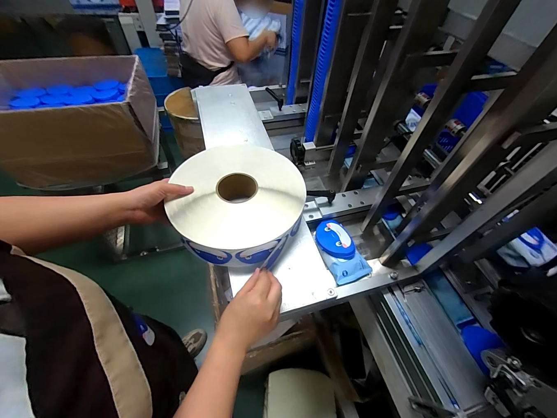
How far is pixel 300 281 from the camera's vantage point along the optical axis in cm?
45.4

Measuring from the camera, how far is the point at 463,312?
1.572 feet

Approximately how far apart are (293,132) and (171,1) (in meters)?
1.383

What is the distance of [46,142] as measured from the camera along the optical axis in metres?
0.772

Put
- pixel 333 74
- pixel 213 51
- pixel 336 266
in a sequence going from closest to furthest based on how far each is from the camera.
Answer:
pixel 336 266
pixel 333 74
pixel 213 51

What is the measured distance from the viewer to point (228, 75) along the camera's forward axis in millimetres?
1411

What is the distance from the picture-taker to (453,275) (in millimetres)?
521

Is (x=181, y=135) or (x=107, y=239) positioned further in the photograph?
(x=181, y=135)

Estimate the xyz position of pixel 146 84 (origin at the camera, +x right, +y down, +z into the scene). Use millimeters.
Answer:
(-529, -499, 978)

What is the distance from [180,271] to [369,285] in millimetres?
1282

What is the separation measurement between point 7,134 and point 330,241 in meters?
0.988

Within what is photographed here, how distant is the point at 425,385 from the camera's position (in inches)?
16.86

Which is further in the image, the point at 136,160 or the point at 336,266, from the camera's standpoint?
the point at 136,160

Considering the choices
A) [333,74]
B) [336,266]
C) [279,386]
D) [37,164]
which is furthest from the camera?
[279,386]

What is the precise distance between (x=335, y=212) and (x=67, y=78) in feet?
3.730

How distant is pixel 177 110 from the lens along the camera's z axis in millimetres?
1514

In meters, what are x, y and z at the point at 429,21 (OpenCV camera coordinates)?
(0.242, -0.301, 0.392)

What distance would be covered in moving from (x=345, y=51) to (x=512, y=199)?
44.7 cm

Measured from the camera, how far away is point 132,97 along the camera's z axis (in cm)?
80.4

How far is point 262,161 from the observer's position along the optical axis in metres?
0.522

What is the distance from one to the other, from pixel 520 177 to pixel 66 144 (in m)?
1.113

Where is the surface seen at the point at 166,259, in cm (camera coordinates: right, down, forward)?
(-67.0, 30.1, 146.1)

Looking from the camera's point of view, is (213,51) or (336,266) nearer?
(336,266)
